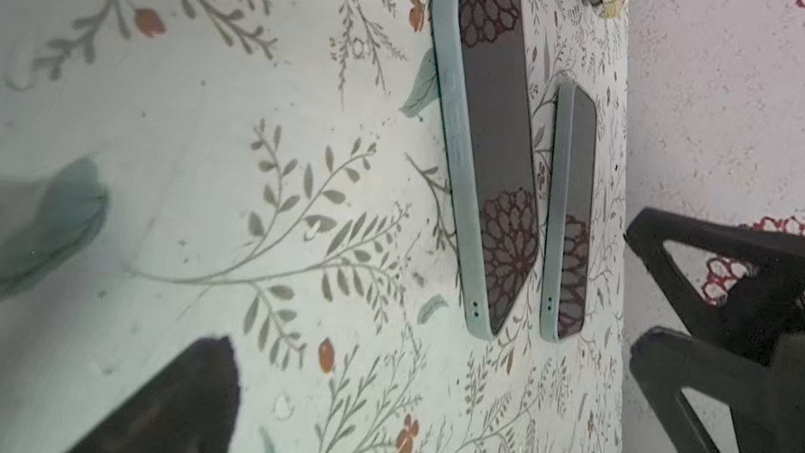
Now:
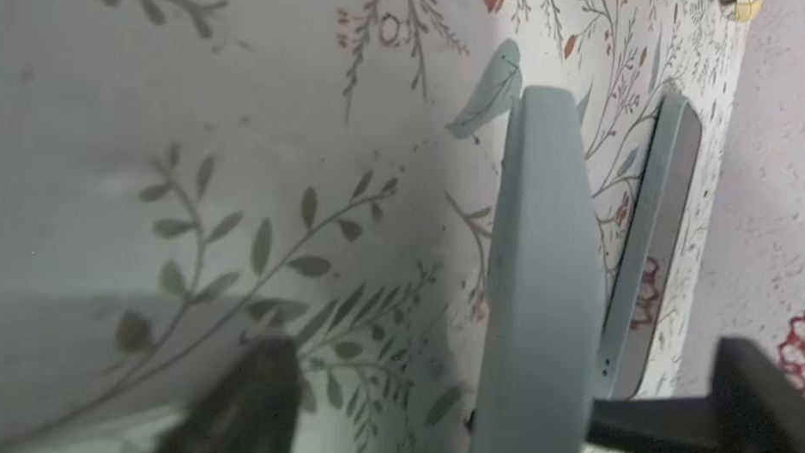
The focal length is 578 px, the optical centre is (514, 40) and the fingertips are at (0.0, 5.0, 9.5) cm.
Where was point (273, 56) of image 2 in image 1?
[301, 67]
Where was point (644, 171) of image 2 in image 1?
[553, 144]
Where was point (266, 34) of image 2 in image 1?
[296, 55]
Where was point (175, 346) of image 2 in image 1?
[275, 235]
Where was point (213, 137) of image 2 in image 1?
[279, 115]
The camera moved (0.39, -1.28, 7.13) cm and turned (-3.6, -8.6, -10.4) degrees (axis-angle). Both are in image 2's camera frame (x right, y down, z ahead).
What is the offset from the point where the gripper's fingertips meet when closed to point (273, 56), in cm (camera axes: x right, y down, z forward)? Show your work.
In image 1: (301, 67)
Lens distortion: small
Without the rotation = (301, 67) rotated by (3.6, 8.6, 10.4) degrees = (396, 1)
Disparity in x = 396 - 273 = 123 px
Pixels from centre = 396 - 514 = -118 px
Depth = (focal length · move right - pixels from centre · move ahead) / disparity = (578 · 0.39 - (-118) · 7.13) / 123 = (225.42 - (-841.34)) / 123 = 1066.76 / 123 = 8.7 cm
Right of the camera = (x - centre x) · depth / focal length = (273 - 514) · 8.7 / 578 = -3.6 cm
Down from the camera = (y - centre y) · depth / focal length = (56 - 40) · 8.7 / 578 = 0.2 cm
Offset = (right, down, depth) - fingertips = (-3.6, 0.2, 8.7) - (0.0, 5.0, 9.5) = (-3.6, -4.8, -0.8) cm
Between the fingers? no
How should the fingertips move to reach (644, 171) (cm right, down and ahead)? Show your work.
In image 1: (553, 144)
Lens distortion: small
Without the rotation = (553, 144) rotated by (3.6, 8.6, 10.4) degrees = (624, 122)
Disparity in y = 122 - 171 = -49 px
Pixels from centre = 122 - 40 = 82 px
Depth = (focal length · move down - pixels from centre · move ahead) / disparity = (578 · (-1.28) - 82 · 7.13) / (-49) = (-739.84 - 584.66) / (-49) = -1324.5 / (-49) = 27.0 cm
Right of the camera ≈ 6.1 cm
Down from the camera ≈ 5.7 cm
Offset = (right, down, depth) - fingertips = (6.1, 5.7, 27.0) - (0.0, 5.0, 9.5) = (6.1, 0.7, 17.5) cm
Between the fingers? no
